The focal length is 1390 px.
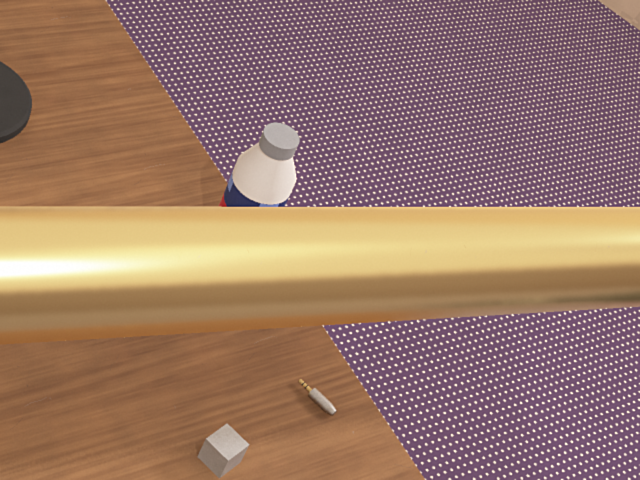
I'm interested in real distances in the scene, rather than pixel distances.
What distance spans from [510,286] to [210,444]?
434 mm

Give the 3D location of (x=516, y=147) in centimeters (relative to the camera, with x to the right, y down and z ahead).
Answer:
(40.7, -19.2, 287.8)

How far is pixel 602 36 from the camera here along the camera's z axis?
129.56 inches

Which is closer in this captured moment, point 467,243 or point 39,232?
point 39,232

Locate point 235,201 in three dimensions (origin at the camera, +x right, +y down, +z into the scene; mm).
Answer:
(-69, -31, 1130)

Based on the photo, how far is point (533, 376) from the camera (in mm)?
2437

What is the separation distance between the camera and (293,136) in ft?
3.634

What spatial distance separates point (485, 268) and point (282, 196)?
0.516 m

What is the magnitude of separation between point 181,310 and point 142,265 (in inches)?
1.05

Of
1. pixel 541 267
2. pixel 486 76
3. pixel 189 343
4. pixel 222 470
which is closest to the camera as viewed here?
pixel 541 267

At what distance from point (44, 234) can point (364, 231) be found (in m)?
0.145

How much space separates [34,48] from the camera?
127.7cm

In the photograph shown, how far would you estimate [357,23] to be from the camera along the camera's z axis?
9.815 feet

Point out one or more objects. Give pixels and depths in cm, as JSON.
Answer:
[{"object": "block", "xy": [223, 450], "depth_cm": 101.0}]

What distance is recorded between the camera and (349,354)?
2.327 metres

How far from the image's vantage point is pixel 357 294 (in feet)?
1.908

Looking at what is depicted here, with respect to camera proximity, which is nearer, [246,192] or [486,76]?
[246,192]

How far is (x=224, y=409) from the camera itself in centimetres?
106.6
